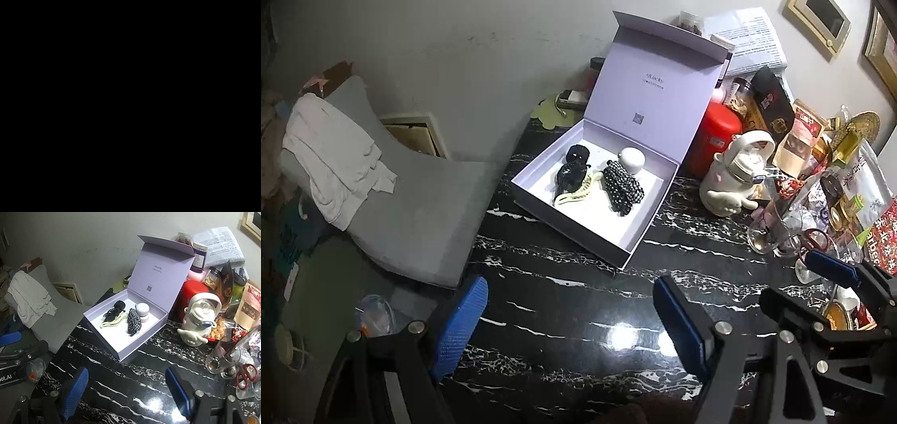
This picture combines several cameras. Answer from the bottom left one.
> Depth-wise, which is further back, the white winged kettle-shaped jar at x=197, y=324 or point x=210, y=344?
Point x=210, y=344 is the more distant one.
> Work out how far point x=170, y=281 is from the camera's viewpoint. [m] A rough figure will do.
Approximately 0.40 m.
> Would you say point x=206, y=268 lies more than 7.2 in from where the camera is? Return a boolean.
true
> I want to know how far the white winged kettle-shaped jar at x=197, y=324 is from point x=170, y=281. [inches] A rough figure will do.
Around 7 in, point to point.
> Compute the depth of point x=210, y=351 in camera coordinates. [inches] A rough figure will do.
The depth is 14 in.
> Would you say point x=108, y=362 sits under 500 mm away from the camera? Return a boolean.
true
